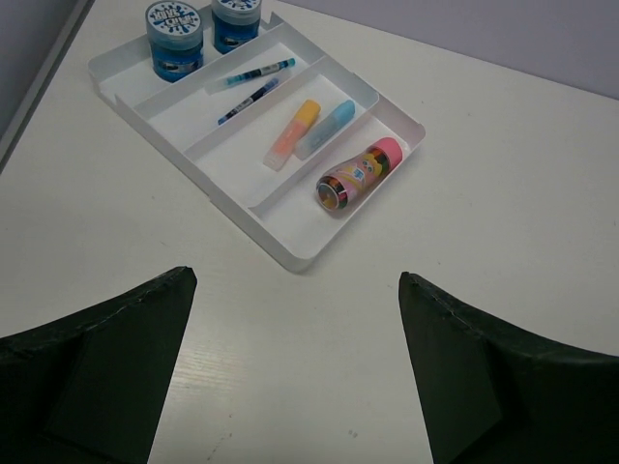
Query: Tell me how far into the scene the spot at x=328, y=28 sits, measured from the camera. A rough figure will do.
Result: About 24 inches.
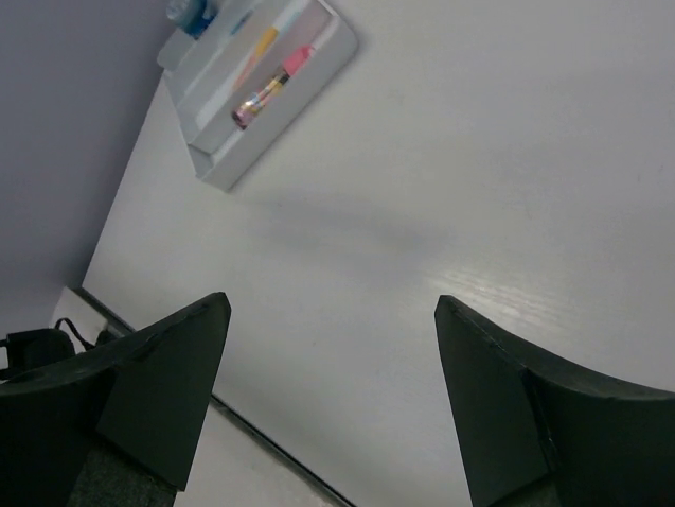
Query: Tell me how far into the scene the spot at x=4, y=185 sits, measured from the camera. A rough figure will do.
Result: About 27 inches.
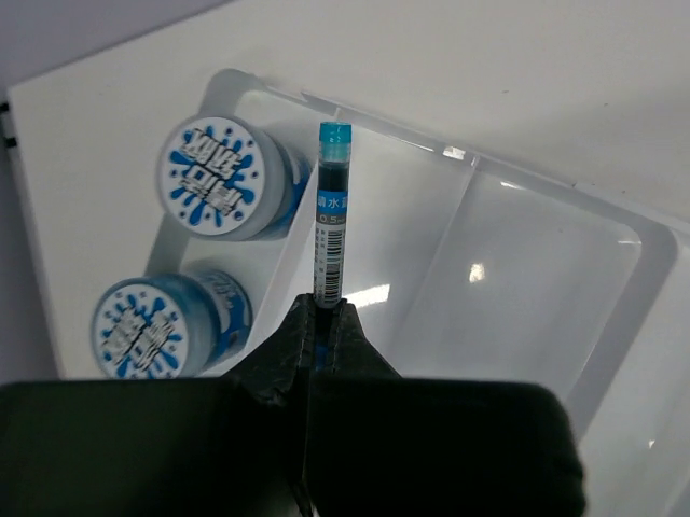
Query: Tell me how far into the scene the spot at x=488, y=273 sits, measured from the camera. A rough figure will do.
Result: About 10 inches.
